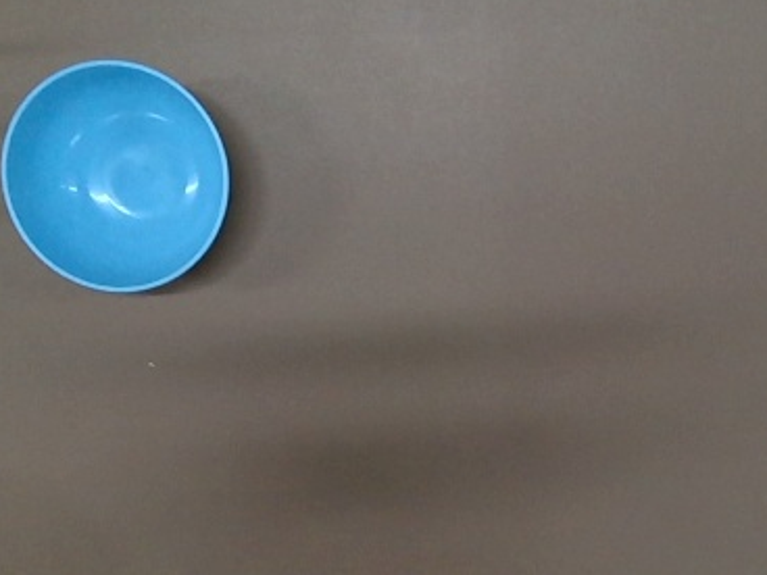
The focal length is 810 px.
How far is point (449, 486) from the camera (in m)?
0.56
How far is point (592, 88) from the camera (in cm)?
51.0
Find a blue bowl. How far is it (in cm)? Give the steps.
Location: (113, 163)
Edge pixels: (115, 61), (115, 290)
Size in pixels = 290 - 61 = 229 px
Actual size ≈ 13.6 cm
Depth = focal length * actual size / size in pixels = 810 * 13.6 / 229 = 48.1 cm
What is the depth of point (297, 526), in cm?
56.6
